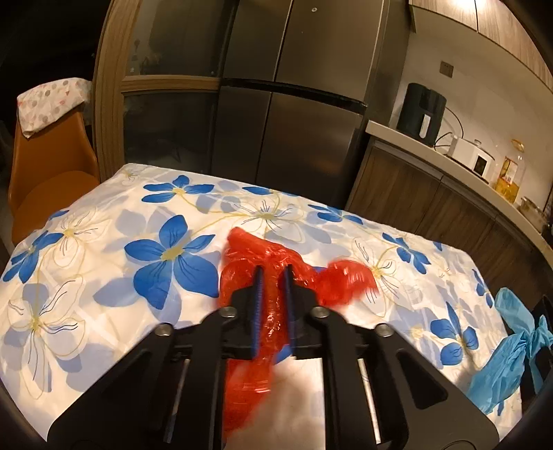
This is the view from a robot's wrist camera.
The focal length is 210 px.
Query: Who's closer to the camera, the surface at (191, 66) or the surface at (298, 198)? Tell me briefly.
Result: Should be the surface at (298, 198).
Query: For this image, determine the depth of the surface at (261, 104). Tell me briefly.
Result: 769 mm or so.
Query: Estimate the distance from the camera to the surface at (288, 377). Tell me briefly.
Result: Its depth is about 111 mm.
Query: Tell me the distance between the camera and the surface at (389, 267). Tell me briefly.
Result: About 226 mm from the camera.
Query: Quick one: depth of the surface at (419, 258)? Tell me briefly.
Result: I'd say 270 mm.
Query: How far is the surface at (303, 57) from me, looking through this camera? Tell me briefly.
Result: It's about 584 mm away.
